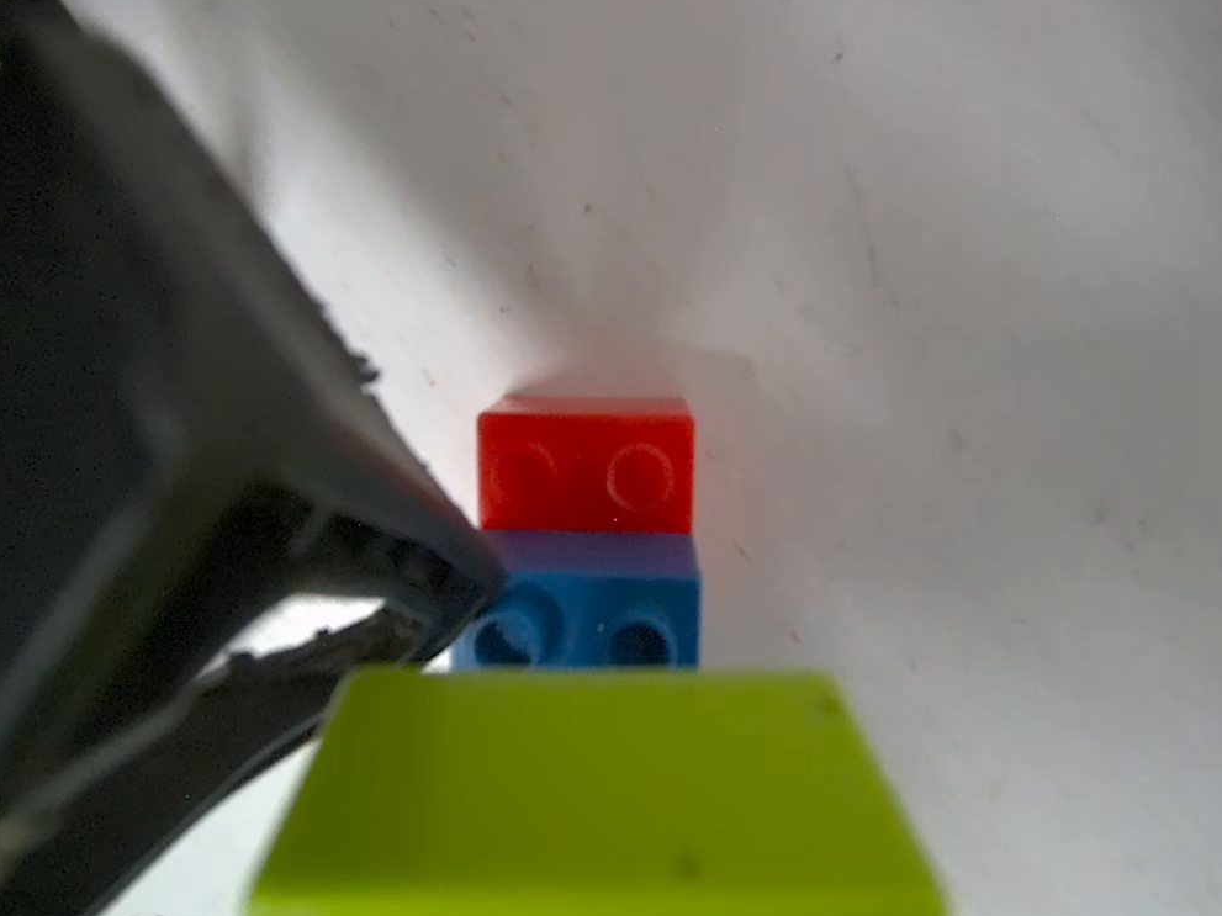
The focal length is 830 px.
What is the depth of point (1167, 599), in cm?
13.3
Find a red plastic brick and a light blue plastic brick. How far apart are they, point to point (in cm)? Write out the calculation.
Red plastic brick: pixel (580, 461), depth ≈ 12.1 cm
Light blue plastic brick: pixel (596, 605), depth ≈ 10.5 cm
Offset in the image plane ≈ 1.7 cm
Depth offset = 12.1 - 10.5 = 1.6 cm
Total distance = √(offset in the image plane² + depth offset²) = √(1.7² + 1.6²) = 2.3 cm
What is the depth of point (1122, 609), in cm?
13.4
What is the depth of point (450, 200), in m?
0.131
